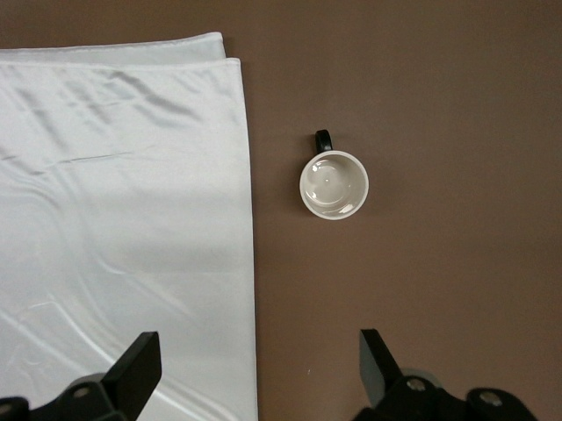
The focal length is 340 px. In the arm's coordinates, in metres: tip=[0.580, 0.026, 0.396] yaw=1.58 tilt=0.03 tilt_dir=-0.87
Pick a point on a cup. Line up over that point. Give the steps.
Cup: at (335, 180)
Spot straight below the gripper: (280, 214)
Error right in the image ≈ 0.088 m
Error up in the image ≈ 0.056 m
Image right, in the arm's axes = (cos(yaw), sin(yaw)) = (cos(1.58), sin(1.58)) = (-0.009, 1.000)
Image up, in the arm's axes = (-sin(yaw), cos(yaw)) = (-1.000, -0.009)
Move = error right * image right + error up * image up = 0.088 * (-0.009, 1.000) + 0.056 * (-1.000, -0.009) = (-0.057, 0.087) m
Target = tip + move = (0.580, 0.026) + (-0.057, 0.087) = (0.523, 0.113) m
Distance to move = sqrt((-0.057)^2 + 0.087^2) = 0.104 m
Lined up to begin with (within 0.02 m)? 0.104 >= 0.02, so no
